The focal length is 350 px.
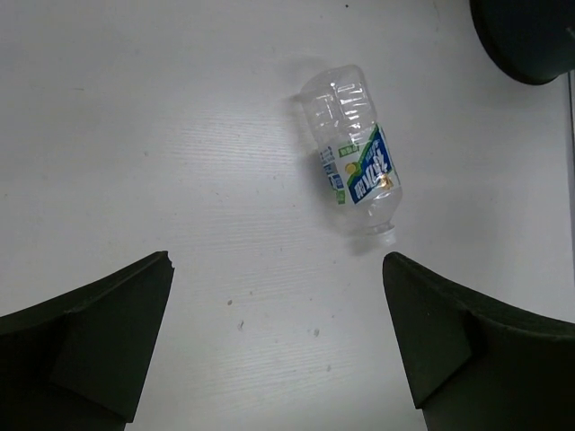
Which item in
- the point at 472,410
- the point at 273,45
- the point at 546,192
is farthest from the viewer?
the point at 546,192

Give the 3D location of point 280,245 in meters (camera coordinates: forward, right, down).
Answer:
(0.391, -0.010, 0.028)

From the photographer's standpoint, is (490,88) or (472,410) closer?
(472,410)

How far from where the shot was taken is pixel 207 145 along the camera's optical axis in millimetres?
366

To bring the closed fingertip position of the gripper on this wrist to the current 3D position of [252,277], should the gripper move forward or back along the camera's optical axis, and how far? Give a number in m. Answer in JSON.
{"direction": "forward", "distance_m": 0.229}

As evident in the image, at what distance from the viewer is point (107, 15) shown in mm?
336

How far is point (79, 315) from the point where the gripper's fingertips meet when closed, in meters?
0.08

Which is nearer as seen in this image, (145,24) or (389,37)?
(145,24)

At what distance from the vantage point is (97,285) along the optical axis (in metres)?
0.10

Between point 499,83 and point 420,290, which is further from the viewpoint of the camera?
point 499,83

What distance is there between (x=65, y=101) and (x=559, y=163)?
0.69m

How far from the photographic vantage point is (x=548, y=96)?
0.56 metres

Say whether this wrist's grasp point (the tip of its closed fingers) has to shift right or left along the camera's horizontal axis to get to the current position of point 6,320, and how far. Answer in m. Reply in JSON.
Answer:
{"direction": "left", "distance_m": 0.060}

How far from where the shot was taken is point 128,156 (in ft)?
1.11

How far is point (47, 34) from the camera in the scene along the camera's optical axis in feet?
1.04

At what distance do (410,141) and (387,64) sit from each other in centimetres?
10.2

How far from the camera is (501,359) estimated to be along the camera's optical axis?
0.07 meters

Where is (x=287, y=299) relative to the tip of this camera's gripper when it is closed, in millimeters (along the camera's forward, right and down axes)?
(243, 3, 72)

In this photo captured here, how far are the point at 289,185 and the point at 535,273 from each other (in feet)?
1.38

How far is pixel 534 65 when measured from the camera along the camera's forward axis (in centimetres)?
50.7

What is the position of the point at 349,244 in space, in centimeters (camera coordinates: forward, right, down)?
(42.1, 7.0, 2.9)

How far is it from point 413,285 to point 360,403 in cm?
37.2

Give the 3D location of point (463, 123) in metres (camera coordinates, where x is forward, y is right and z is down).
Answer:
(0.489, 0.243, -0.136)

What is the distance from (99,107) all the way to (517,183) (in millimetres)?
561

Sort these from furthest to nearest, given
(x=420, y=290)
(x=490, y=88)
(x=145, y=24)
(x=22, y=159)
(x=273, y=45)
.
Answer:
1. (x=490, y=88)
2. (x=273, y=45)
3. (x=145, y=24)
4. (x=22, y=159)
5. (x=420, y=290)

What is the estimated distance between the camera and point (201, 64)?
14.39 inches

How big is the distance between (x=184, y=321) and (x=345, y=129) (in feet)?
0.83
